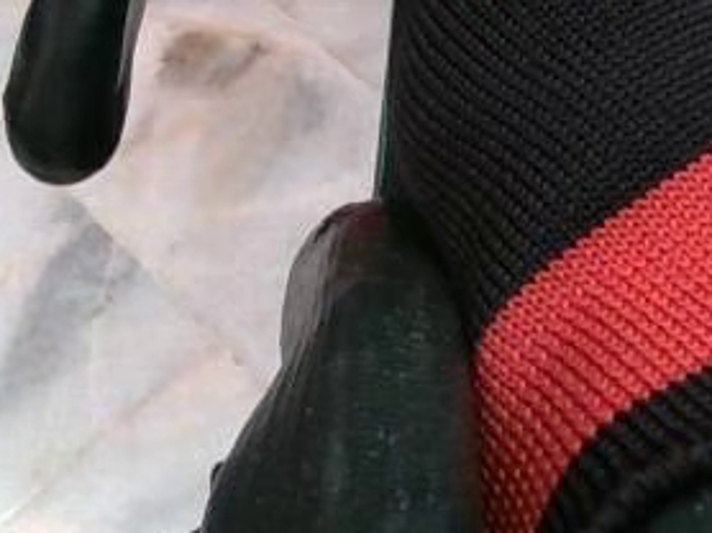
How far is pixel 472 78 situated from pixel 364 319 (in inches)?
0.76

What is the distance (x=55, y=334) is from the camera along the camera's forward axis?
969mm

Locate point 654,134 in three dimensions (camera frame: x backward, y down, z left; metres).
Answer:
(-0.063, -0.008, -0.019)

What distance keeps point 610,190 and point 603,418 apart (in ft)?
0.046

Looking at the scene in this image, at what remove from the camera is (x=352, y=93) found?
44.70 inches

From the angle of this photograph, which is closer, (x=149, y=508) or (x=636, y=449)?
(x=636, y=449)

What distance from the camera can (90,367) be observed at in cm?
95.2

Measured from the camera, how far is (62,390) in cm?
93.9

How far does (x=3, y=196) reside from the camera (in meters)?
1.043

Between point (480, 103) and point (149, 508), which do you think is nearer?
point (480, 103)

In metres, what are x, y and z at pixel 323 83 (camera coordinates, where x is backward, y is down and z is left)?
(-1.140, -0.206, 0.035)

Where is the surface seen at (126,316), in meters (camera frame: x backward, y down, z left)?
(-0.981, 0.044, 0.213)

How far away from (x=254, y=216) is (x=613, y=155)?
0.990m

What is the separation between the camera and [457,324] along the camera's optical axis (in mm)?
67

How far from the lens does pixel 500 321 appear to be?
6.4cm

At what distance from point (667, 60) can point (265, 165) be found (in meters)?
1.024

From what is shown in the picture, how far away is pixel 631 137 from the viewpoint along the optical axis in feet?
0.208

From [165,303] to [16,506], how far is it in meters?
0.218

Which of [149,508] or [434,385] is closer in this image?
[434,385]

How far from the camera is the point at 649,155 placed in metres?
0.063

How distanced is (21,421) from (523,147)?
36.17 inches
